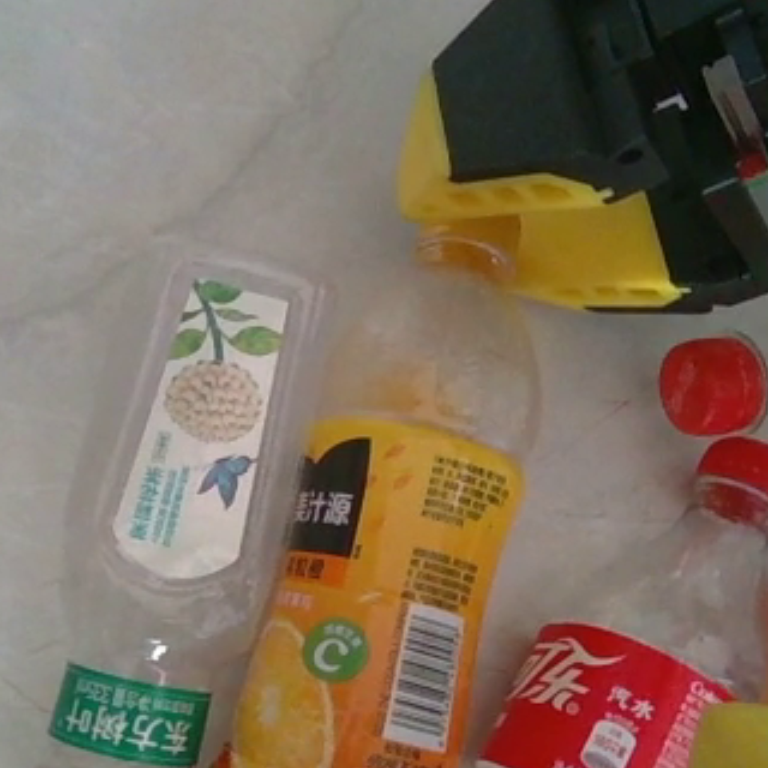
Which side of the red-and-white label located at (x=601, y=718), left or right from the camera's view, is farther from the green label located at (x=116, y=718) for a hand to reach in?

Right.

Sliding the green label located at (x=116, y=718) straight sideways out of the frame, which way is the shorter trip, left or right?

Left.

